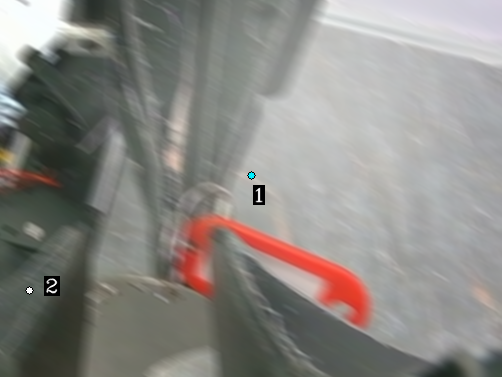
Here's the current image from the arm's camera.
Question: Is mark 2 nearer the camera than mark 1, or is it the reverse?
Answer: mark 2

